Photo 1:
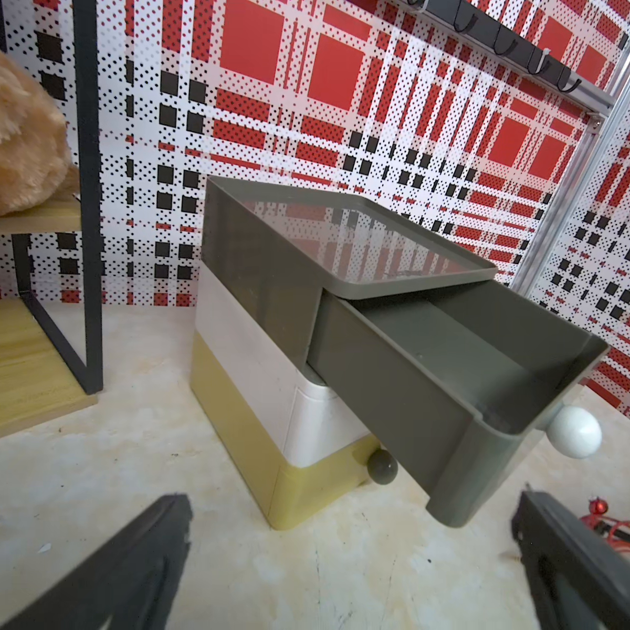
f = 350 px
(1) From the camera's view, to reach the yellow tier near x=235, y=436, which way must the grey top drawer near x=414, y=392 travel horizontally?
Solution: Left.
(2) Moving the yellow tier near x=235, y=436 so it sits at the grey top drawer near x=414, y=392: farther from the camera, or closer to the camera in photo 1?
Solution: Closer.
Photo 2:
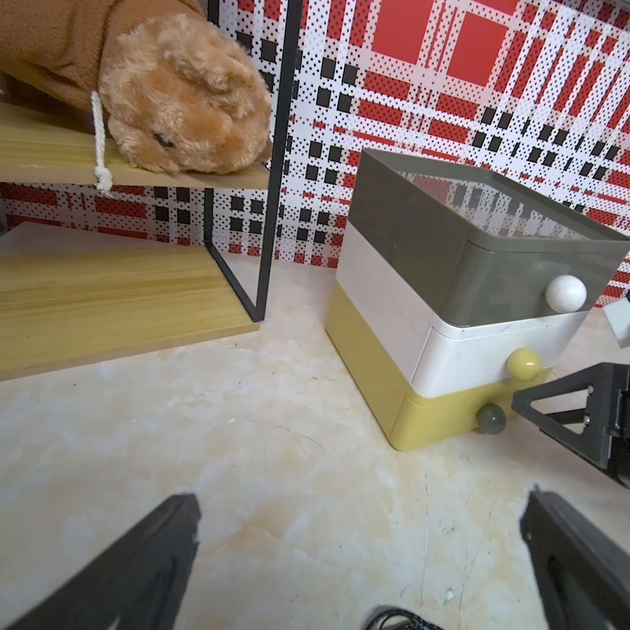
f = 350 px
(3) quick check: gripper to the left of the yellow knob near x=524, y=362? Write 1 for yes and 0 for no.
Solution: 1
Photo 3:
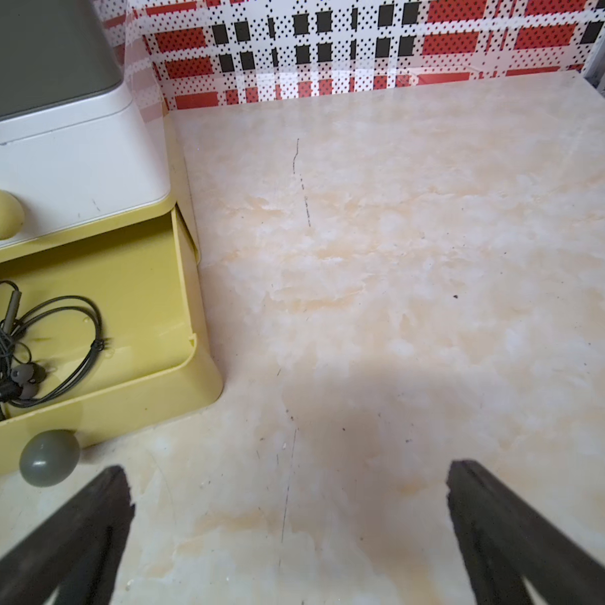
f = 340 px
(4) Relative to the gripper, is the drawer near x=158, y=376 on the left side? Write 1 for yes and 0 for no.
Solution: 1
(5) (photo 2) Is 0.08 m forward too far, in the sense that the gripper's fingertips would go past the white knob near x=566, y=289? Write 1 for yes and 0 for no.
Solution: 0
